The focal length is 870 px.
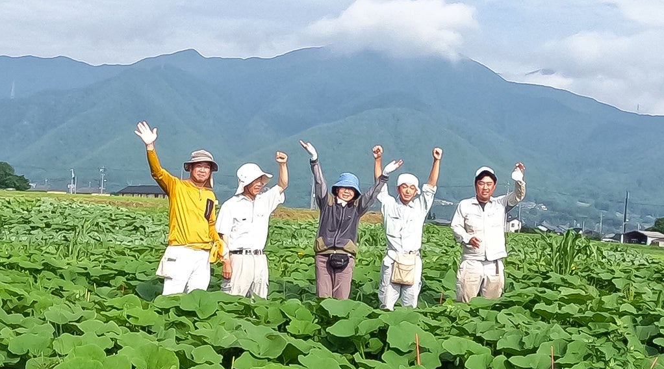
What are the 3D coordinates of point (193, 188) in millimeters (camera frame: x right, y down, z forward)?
(-970, 30, 6118)

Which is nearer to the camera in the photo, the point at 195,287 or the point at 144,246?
the point at 195,287

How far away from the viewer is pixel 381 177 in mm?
6505

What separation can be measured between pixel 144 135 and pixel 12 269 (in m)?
2.40

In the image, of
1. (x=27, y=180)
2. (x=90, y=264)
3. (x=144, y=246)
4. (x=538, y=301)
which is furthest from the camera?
(x=27, y=180)

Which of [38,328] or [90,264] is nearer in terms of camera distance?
[38,328]

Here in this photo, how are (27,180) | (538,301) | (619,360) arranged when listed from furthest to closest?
(27,180) → (538,301) → (619,360)

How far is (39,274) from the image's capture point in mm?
7212

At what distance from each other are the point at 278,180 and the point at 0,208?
1141 centimetres

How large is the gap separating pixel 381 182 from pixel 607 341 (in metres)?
2.30

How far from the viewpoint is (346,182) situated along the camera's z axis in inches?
257

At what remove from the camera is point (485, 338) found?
4.56 metres

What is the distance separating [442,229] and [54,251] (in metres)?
10.6

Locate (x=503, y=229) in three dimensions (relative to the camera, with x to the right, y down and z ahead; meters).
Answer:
(1.29, 0.33, 6.55)

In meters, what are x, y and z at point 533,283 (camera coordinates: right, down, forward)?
(1.79, 0.88, 7.77)

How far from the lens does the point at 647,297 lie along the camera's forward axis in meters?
6.61

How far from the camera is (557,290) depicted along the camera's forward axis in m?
7.19

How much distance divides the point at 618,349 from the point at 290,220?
1485 cm

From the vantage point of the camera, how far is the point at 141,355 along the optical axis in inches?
151

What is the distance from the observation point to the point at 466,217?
6.52m

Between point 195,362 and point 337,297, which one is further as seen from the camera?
point 337,297

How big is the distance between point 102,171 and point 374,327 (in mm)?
48190

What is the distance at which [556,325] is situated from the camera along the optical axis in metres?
4.78
